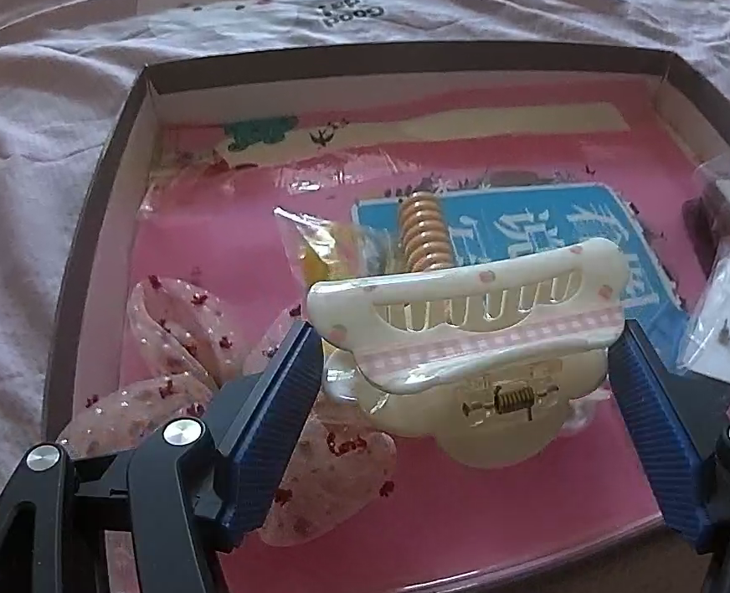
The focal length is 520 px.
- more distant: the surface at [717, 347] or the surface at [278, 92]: surface at [278, 92]
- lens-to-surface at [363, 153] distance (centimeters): 23.1
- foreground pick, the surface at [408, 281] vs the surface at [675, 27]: surface at [408, 281]
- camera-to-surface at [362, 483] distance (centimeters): 11.1
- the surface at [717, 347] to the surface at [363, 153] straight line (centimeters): 16.9
